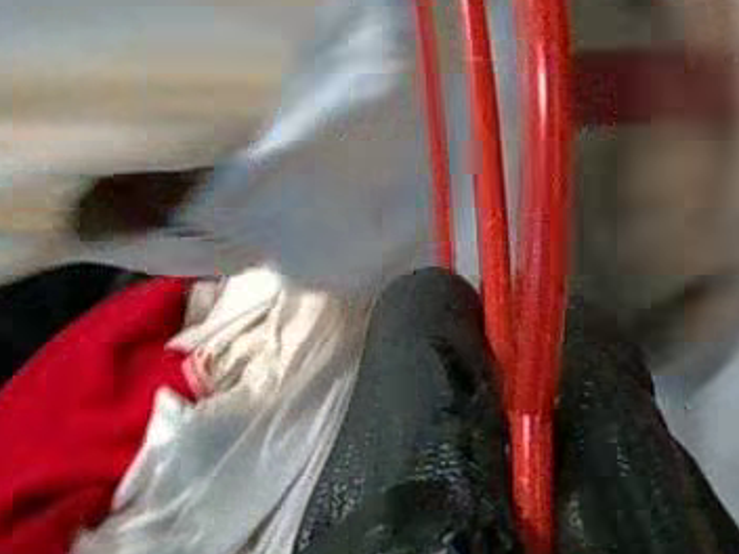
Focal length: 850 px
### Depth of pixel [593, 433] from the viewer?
2.6 inches

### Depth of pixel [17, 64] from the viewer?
8.5 inches

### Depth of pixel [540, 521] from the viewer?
2.4 inches

